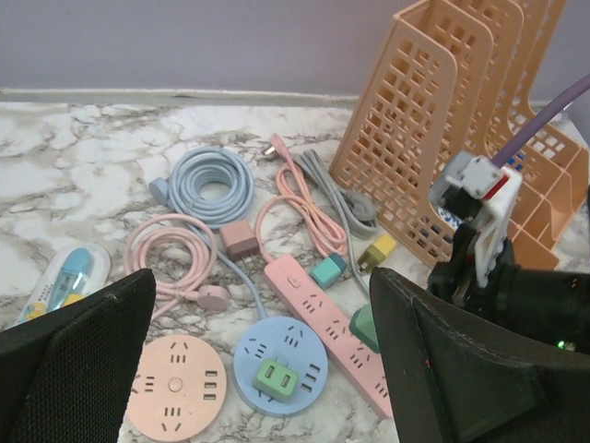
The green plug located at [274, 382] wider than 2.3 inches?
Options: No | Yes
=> No
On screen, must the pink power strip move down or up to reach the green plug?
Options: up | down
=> down
